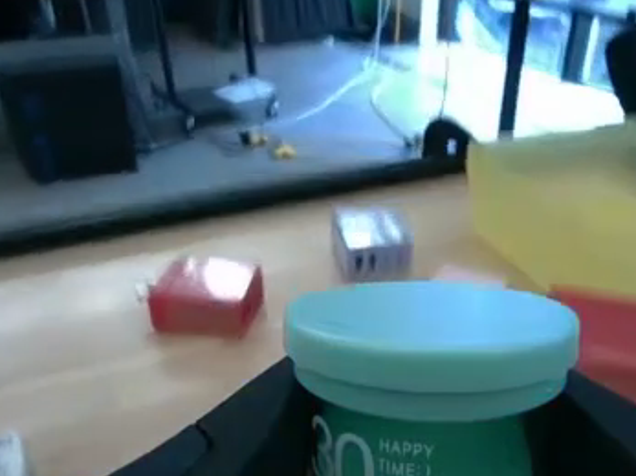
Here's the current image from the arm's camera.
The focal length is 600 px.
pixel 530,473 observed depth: 8.2 centimetres
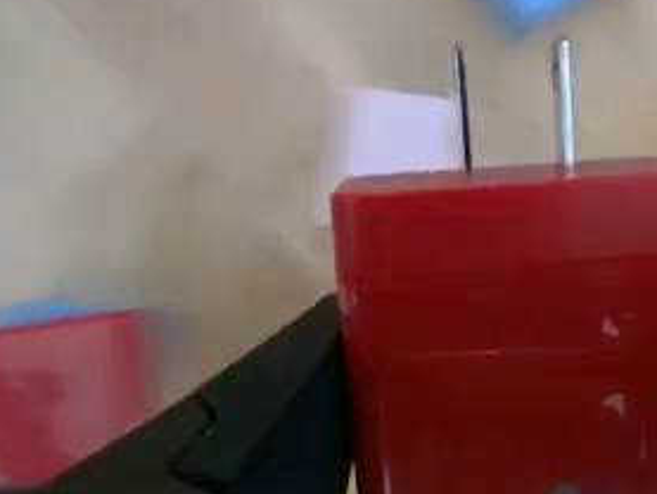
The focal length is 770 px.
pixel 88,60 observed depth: 26.6 centimetres
